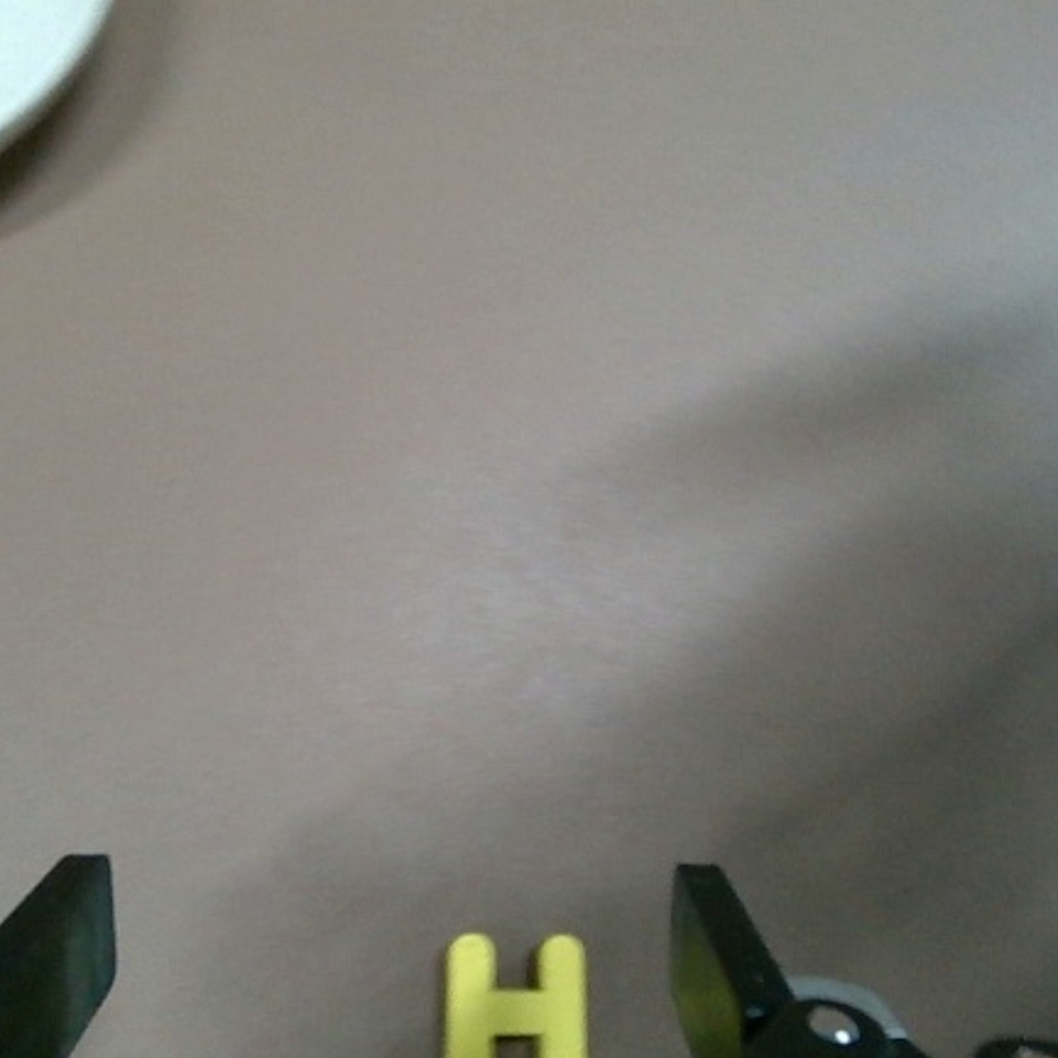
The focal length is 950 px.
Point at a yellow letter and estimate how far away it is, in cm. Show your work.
Position in the image: (481, 1012)
Endpoints: (446, 1016), (584, 1016)
Size in pixels = 584 − 446 = 138 px
True size ≈ 3.0 cm
Distance = focal length × true size / size in pixels = 950 × 3.0 / 138 = 20.7 cm
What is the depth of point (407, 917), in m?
0.21
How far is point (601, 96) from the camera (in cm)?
30.0
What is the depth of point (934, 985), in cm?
22.7
